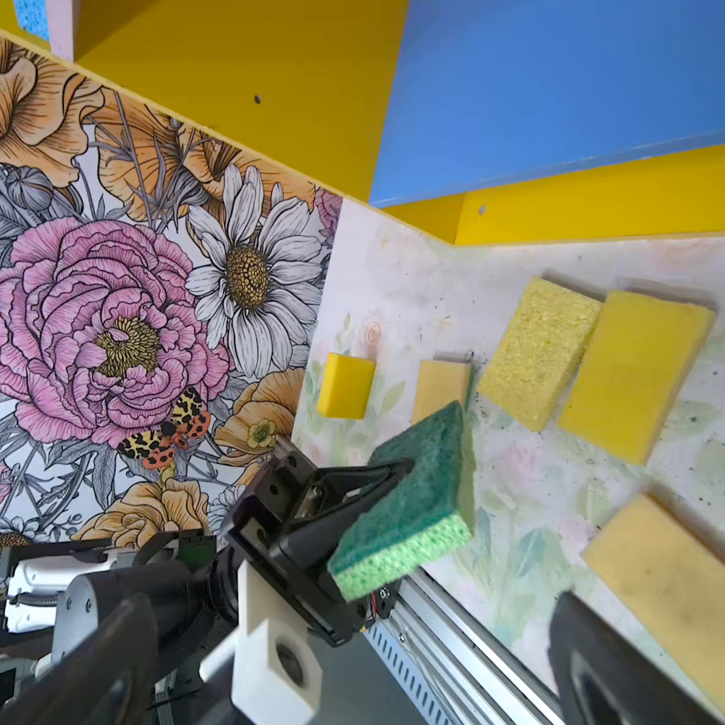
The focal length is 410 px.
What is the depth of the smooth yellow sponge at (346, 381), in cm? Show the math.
Physical span ≈ 8.5 cm
Edge pixels: (339, 418), (352, 357)
Span in the image = √((352 - 339)² + (418 - 357)²) = 62 px
Distance from the camera = focal length × physical span / span in the image = 410 × 8.5 / 62 = 56.2 cm
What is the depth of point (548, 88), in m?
0.26
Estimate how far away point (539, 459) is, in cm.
38.9
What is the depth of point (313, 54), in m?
0.35
